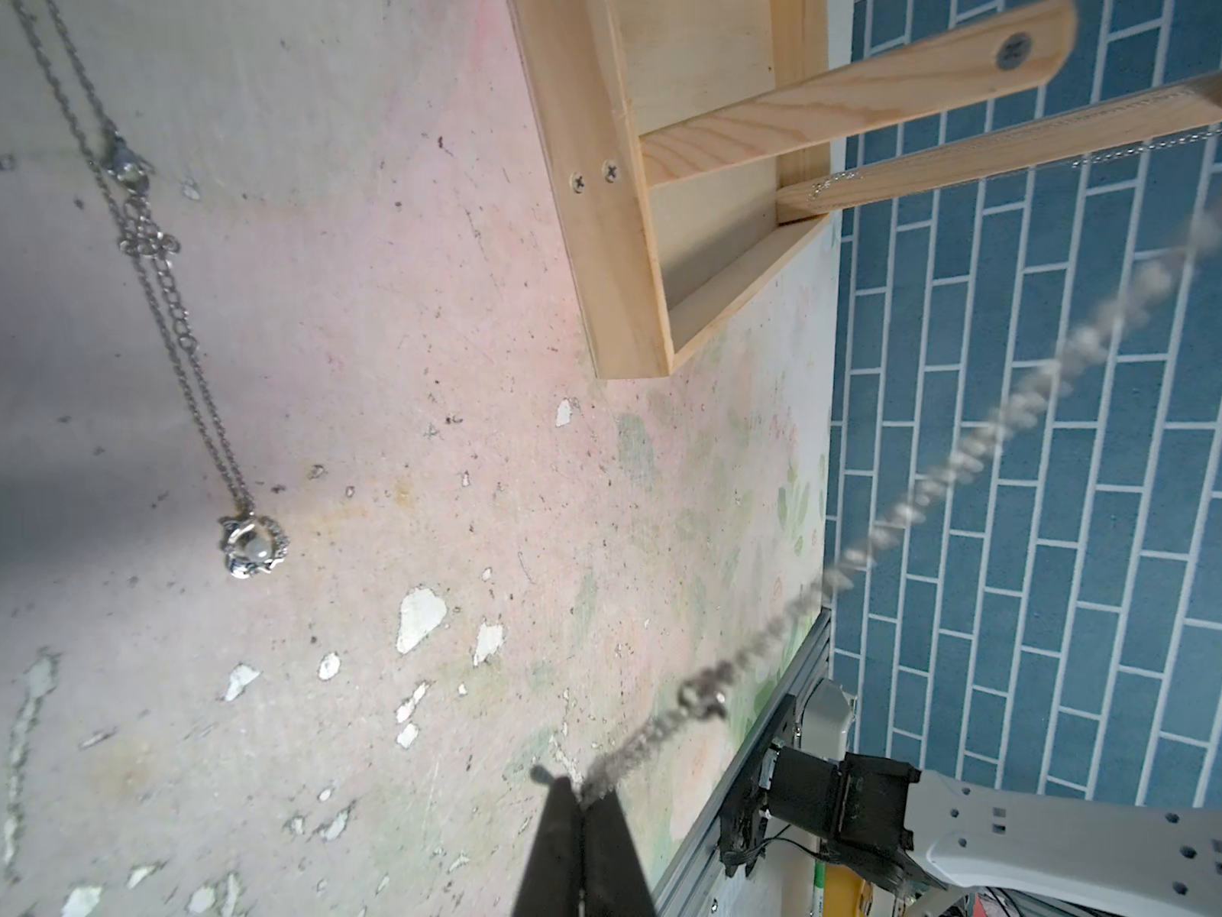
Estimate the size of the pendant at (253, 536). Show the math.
True span ≈ 1.4 cm
Edge pixels: (251, 515), (257, 572)
Span in the image = √((257 − 251)² + (572 − 515)²) = 57 px
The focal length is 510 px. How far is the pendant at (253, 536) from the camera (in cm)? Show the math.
Depth = focal length × true span ÷ span in the image = 510 × 1.4 ÷ 57 = 12.5 cm
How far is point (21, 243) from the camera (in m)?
0.096
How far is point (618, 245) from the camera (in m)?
0.205
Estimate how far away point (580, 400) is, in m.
0.235
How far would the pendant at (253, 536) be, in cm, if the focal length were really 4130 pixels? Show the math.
Depth = focal length × true span ÷ span in the image = 4130 × 1.4 ÷ 57 = 101.4 cm
